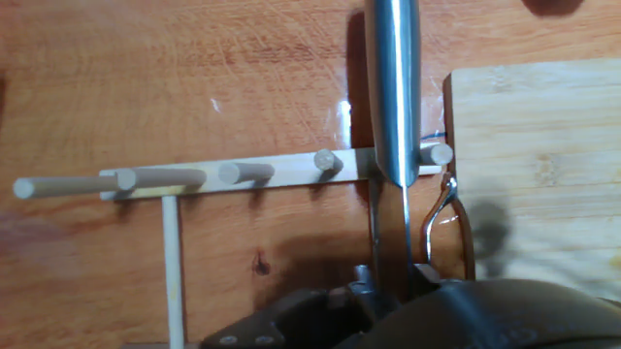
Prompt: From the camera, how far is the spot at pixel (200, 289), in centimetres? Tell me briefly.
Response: Measured from the camera, the spot at pixel (200, 289) is 28.9cm away.

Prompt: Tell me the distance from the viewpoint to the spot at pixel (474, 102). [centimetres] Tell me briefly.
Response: The spot at pixel (474, 102) appears at a camera distance of 26.3cm.

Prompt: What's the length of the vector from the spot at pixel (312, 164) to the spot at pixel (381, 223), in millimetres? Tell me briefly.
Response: Going straight from the spot at pixel (312, 164) to the spot at pixel (381, 223) covers 58mm.

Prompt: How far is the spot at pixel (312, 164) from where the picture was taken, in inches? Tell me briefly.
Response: From the viewpoint of this photo, the spot at pixel (312, 164) is 10.5in away.

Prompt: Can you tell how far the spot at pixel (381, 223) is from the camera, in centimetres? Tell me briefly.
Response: The spot at pixel (381, 223) sits 27.7cm from the camera.

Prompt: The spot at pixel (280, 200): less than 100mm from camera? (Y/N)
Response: N

